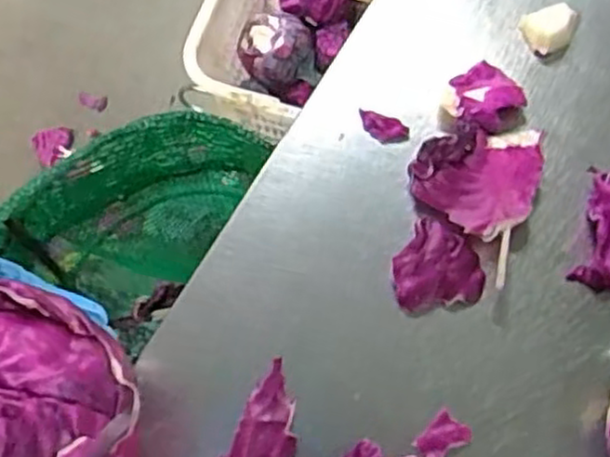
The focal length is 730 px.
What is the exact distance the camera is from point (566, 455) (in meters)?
0.39

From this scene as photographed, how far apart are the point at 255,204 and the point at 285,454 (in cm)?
14.6

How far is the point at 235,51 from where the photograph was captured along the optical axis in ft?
4.07

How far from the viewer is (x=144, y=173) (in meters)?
0.63

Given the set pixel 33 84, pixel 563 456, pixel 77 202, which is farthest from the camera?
pixel 33 84

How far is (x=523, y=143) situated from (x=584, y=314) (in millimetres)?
105

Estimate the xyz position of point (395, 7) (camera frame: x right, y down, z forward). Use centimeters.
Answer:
(6.0, -14.7, 48.3)

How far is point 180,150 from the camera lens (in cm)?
62.8

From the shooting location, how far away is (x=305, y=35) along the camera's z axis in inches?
47.65

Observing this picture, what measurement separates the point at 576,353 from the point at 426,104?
17.2 centimetres

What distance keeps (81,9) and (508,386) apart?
52.41 inches

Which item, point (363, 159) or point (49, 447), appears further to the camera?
point (363, 159)

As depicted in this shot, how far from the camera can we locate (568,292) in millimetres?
412

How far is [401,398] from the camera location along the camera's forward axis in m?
0.40

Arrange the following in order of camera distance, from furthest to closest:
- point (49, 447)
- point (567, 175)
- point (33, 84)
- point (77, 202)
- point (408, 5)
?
1. point (33, 84)
2. point (77, 202)
3. point (408, 5)
4. point (567, 175)
5. point (49, 447)

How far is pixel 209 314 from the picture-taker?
42.6 centimetres

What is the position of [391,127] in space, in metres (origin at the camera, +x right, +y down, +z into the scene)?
(0.054, -0.062, 0.447)

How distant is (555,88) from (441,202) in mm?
115

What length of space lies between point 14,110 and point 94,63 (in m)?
0.17

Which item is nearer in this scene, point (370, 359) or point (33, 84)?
point (370, 359)

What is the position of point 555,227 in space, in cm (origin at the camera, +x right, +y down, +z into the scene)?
(14.8, -0.1, 42.5)

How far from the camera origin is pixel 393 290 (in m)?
0.42

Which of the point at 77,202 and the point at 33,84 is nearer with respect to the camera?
the point at 77,202
